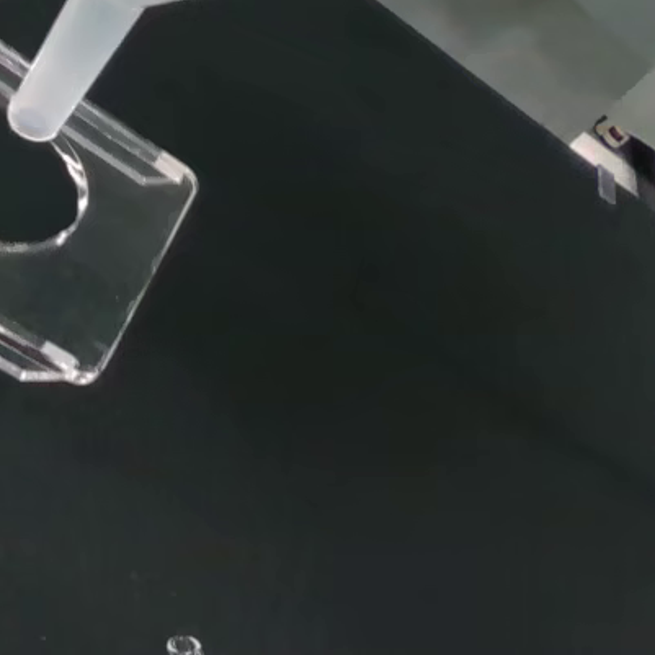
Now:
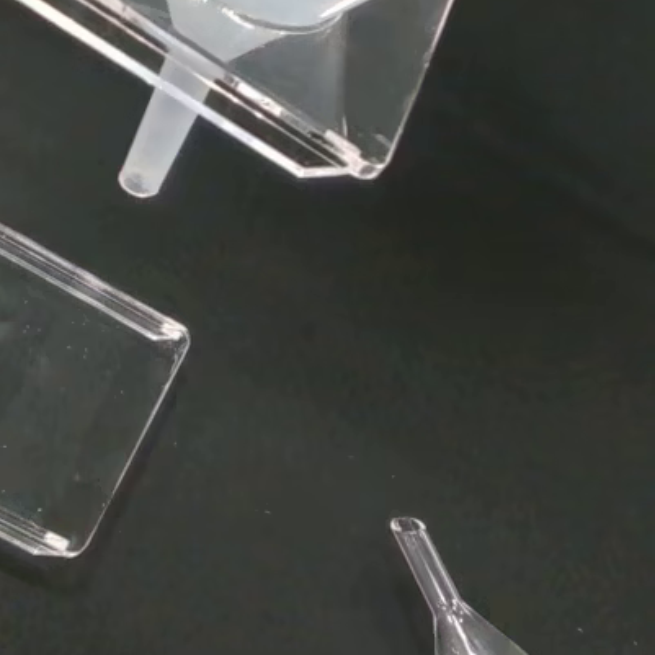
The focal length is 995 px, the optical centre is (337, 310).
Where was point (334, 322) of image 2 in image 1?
[125, 442]
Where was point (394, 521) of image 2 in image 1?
[171, 642]
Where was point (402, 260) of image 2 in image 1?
[200, 378]
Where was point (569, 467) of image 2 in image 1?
[350, 578]
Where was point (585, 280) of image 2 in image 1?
[378, 392]
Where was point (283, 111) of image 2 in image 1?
[2, 324]
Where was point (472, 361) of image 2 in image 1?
[263, 477]
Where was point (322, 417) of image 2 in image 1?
[106, 539]
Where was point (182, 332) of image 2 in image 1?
out of view
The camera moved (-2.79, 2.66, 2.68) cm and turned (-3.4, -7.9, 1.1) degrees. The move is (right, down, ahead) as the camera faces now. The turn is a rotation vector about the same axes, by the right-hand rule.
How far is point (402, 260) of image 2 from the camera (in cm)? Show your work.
In image 1: (200, 378)
Lens distortion: small
With the camera's turn undone = (200, 378) rotated by (3.4, 7.9, -1.1) degrees = (339, 320)
Parallax in x = 339 − 402 = -63 px
Pixels from centre = 339 − 337 = 2 px
Depth = (focal length × move right − pixels from centre × move ahead) / parallax = (995 × (-2.79) − 2 × 2.68) / (-63) = (-2776.05 − 5.36) / (-63) = -2781.41 / (-63) = 44.1 cm
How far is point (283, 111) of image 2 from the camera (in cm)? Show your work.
In image 1: (2, 324)
Lens distortion: small
With the camera's turn undone = (2, 324) rotated by (3.4, 7.9, -1.1) degrees = (148, 270)
Parallax in y = 270 − 111 = 159 px
Pixels from centre = 270 − 310 = -40 px
Depth = (focal length × move down − pixels from centre × move ahead) / parallax = (995 × 2.66 − (-40) × 2.68) / 159 = (2646.7 − (-107.2)) / 159 = 2753.9 / 159 = 17.3 cm
